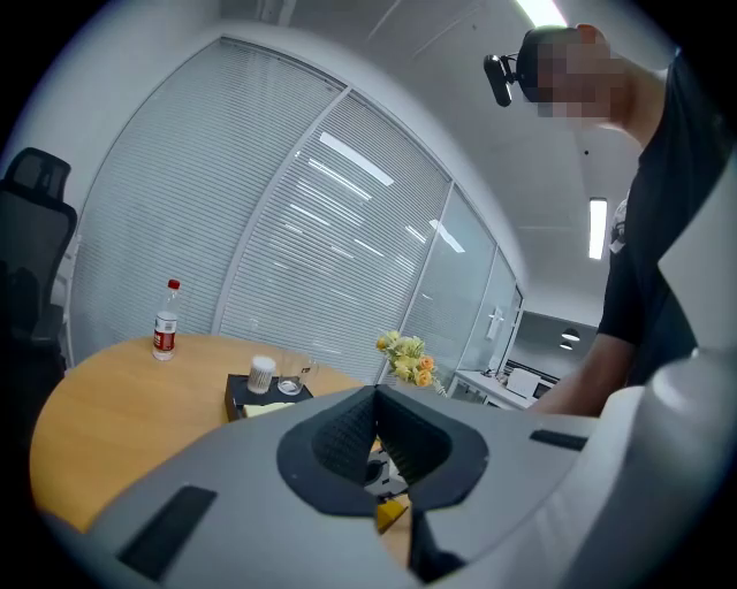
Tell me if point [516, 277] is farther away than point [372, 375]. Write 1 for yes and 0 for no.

1

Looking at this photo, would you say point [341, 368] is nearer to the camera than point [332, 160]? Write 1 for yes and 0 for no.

0

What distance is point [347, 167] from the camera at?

~0.87 meters.

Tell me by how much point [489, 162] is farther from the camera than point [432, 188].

~0.30 meters.

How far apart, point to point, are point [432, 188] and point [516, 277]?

~2.31 meters.

